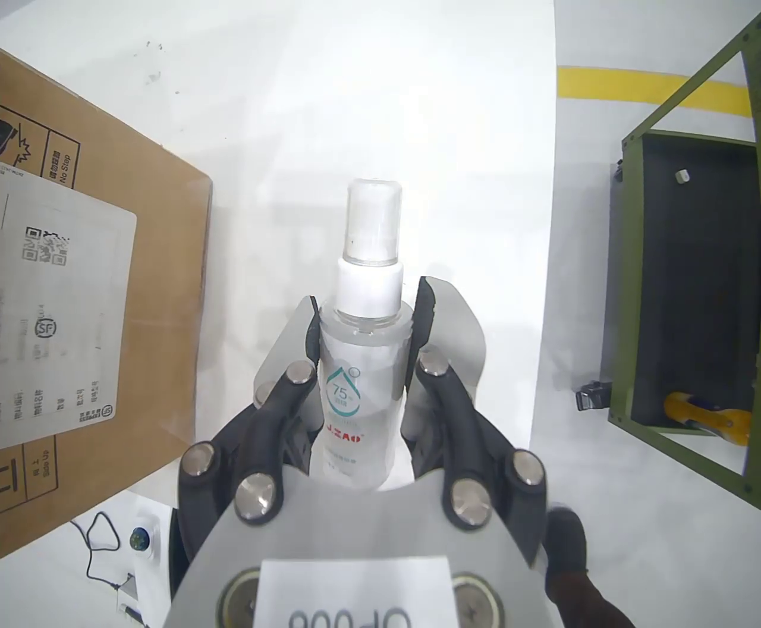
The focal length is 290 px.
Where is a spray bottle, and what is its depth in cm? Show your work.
Location: (365, 323)
Opposite edges: (320, 332), (409, 336)
Span in the image = √((409 - 320)² + (336 - 332)²) = 89 px
Actual span ≈ 3.3 cm
Distance = focal length · actual span / span in the image = 290 · 3.3 / 89 = 10.8 cm
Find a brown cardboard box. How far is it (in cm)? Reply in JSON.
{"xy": [117, 166], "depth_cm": 16.4}
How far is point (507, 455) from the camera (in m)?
0.068
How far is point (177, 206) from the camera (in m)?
0.210
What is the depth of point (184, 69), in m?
0.247
